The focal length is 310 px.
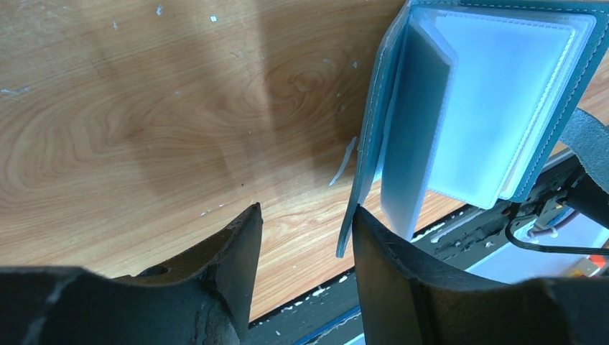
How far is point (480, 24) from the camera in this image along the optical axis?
0.409ft

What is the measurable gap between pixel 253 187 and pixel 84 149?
0.075 m

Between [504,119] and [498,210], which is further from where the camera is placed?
[498,210]

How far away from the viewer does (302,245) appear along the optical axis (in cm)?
21.0

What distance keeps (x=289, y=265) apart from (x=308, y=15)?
15.7 centimetres

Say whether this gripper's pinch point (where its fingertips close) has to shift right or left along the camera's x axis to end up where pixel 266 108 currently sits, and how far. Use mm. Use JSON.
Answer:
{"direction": "left", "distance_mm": 18}

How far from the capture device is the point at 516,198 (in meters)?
0.168

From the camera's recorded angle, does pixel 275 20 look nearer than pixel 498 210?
Yes

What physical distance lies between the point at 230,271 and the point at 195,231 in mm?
85

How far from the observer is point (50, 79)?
10.1 cm

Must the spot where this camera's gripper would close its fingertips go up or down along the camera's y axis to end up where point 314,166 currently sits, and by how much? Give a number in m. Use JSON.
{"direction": "up", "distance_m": 0.023}

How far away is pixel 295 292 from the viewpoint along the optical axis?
0.782ft

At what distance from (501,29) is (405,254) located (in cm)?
10.1

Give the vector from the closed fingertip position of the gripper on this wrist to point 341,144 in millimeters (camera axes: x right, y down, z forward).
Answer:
(19, -35, 25)

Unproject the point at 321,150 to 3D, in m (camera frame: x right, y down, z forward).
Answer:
(0.006, -0.014, 0.171)

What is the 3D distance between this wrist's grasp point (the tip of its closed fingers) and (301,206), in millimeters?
39

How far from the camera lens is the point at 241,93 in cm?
13.3

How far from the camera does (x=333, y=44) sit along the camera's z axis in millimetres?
139

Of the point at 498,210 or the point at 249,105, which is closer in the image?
the point at 249,105

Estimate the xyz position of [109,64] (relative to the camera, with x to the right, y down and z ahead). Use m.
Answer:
(-0.069, -0.038, 0.106)

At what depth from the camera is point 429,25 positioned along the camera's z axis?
130 mm

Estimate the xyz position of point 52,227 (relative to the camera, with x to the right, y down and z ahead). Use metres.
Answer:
(-0.108, 0.022, 0.128)

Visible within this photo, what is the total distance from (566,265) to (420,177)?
0.712 metres

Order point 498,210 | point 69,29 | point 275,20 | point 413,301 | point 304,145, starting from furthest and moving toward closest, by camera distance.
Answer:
point 498,210 → point 304,145 → point 275,20 → point 69,29 → point 413,301

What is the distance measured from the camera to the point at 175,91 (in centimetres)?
12.1

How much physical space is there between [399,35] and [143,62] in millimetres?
103

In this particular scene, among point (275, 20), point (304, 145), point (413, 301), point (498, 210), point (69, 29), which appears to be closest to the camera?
point (413, 301)
